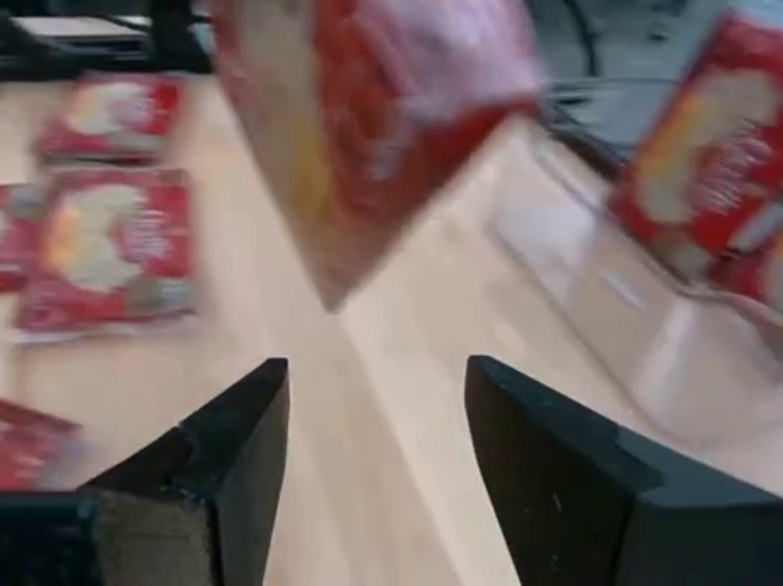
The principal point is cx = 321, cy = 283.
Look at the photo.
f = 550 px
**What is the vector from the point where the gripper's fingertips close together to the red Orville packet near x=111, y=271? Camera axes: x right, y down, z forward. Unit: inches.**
-5.7, -1.0, 9.4

